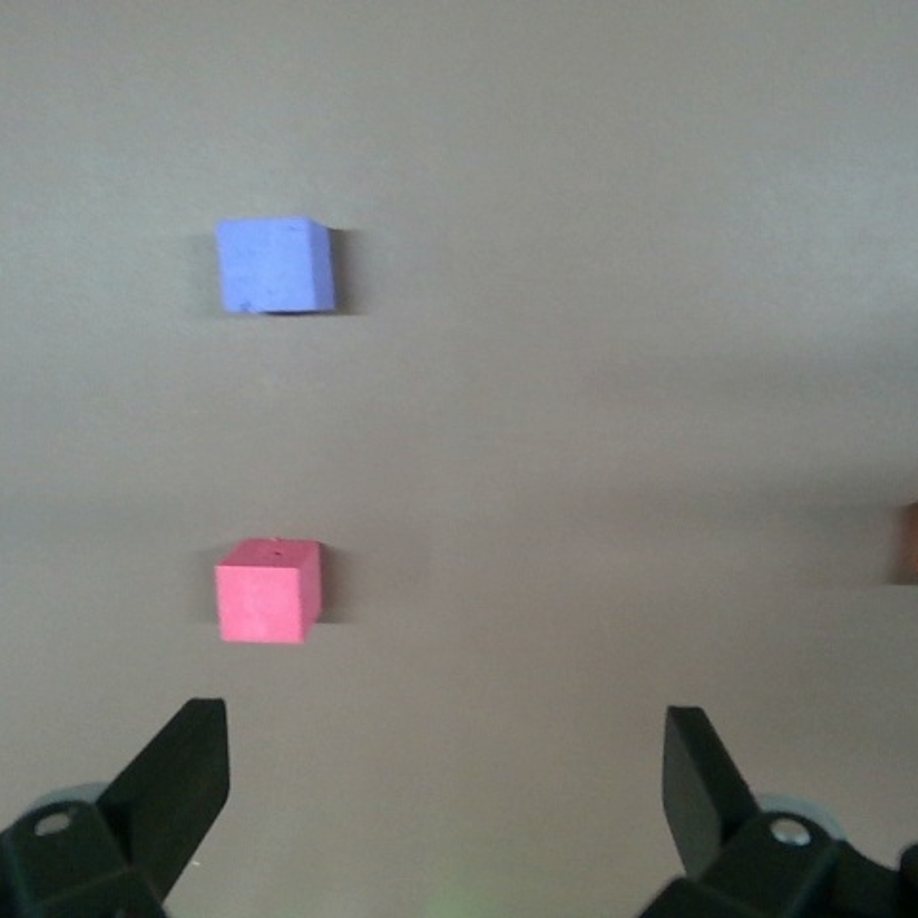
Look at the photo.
**Question:** If you push the purple cube at 276,264 sideways from its left side, as seen from the camera, does it move away from the gripper or toward the gripper?
Options: toward the gripper | away from the gripper
**Answer:** toward the gripper

**Question:** Gust hitting the purple cube at 276,264 on its outward-facing side: would it move right or left in the photo?
Options: right | left
**Answer:** right

**Question:** Scanning the gripper left-to-right across the camera view, does it line up with the pinkish-red cube at 270,590 after or before crossing where it is now?
Options: after | before
**Answer:** before

